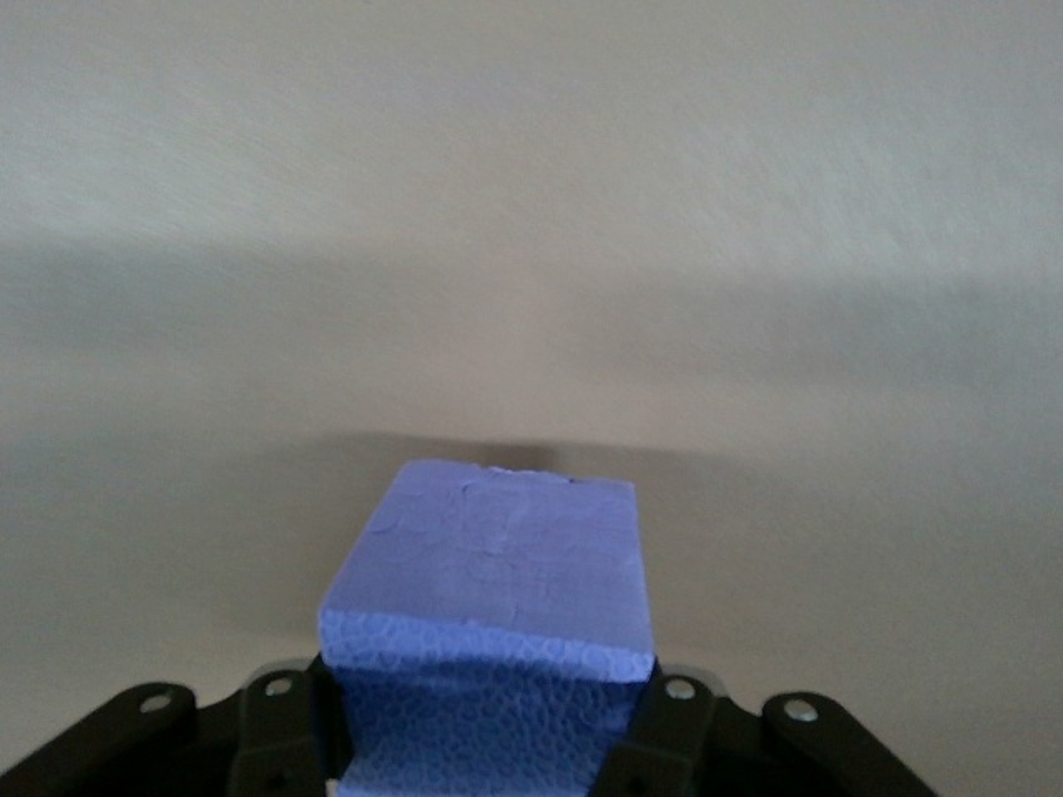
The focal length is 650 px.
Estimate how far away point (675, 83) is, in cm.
18.5
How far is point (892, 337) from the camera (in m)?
0.204
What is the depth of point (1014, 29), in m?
0.183
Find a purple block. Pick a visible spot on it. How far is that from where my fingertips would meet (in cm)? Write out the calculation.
Where the fingertips would meet: pixel (496, 649), depth ≈ 16.4 cm
Purple block: pixel (489, 643), depth ≈ 11.4 cm
Ahead = object depth − fingertip depth = 11.4 − 16.4 = -5.0 cm
Right of the fingertips ≈ 0.2 cm
Down from the fingertips ≈ -2.0 cm
Straight-line distance = √(ahead² + right² + down²) = √((-5.0)² + 0.2² + (-2.0)²) = 5.4 cm
